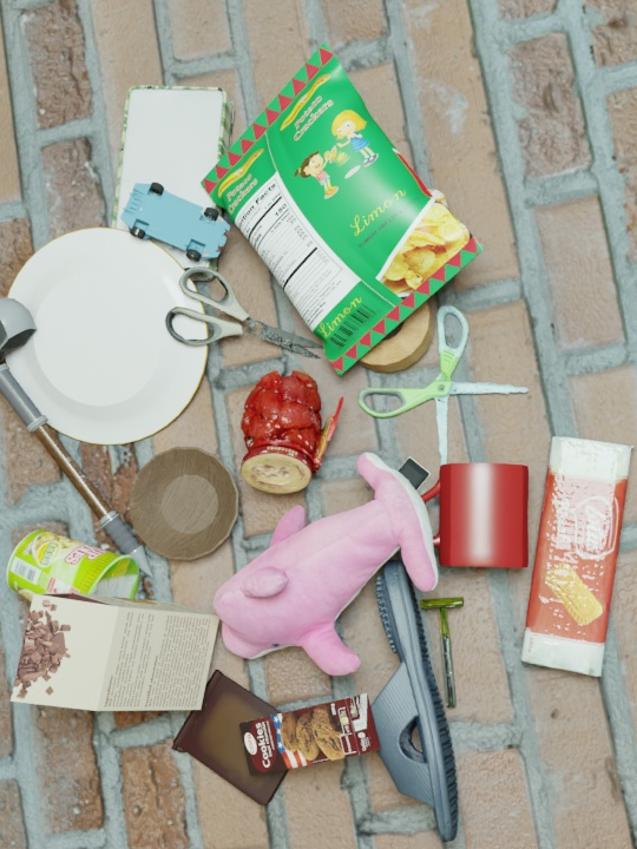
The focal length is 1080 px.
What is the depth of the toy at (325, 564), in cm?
101.8
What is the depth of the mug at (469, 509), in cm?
103.8
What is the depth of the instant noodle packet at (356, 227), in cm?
105.3
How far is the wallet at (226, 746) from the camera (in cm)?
109.1
